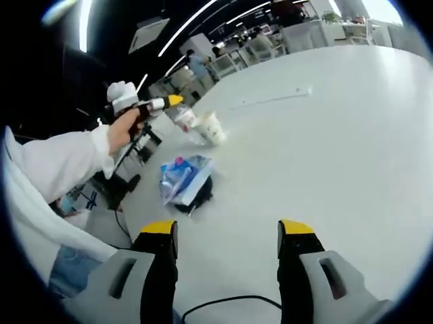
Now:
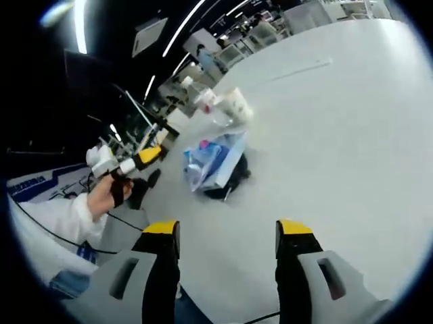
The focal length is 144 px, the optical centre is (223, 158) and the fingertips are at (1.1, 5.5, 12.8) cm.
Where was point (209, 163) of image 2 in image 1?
[179, 182]
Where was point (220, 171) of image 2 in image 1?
[187, 191]
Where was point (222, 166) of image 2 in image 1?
[189, 186]
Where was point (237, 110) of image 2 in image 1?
[211, 134]
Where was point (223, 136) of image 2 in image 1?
[196, 156]
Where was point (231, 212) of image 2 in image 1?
[195, 226]
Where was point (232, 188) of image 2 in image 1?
[196, 206]
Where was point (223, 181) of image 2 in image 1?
[188, 200]
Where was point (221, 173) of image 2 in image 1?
[187, 192]
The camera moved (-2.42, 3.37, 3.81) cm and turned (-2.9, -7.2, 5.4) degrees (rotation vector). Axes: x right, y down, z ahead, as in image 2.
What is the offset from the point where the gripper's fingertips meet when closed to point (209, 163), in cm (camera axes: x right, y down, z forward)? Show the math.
Match in image 1: (179, 182)
Lens distortion: too large to triangulate
Estimated depth ≈ 26.3 cm
Right of the camera ≈ -2.7 cm
Down from the camera ≈ 1.1 cm
From the fingertips = (right, down, depth) − fingertips = (-2.7, 1.1, 26.3) − (1.1, 5.5, 12.8) = (-3.8, -4.4, 13.5) cm
Is that point where the fingertips would close? no
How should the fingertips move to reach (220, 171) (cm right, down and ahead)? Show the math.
Match in image 1: (187, 191)
Lens distortion: too large to triangulate
Estimated depth ≈ 20.6 cm
Right of the camera = (x − centre x) × depth / focal length = (220 − 223) × 20.6 / 144 = -0.4 cm
Down from the camera = (y − centre y) × depth / focal length = (171 − 158) × 20.6 / 144 = 1.9 cm
From the fingertips = (right, down, depth) − fingertips = (-0.4, 1.9, 20.6) − (1.1, 5.5, 12.8) = (-1.5, -3.6, 7.8) cm
Is that point where the fingertips would close? no
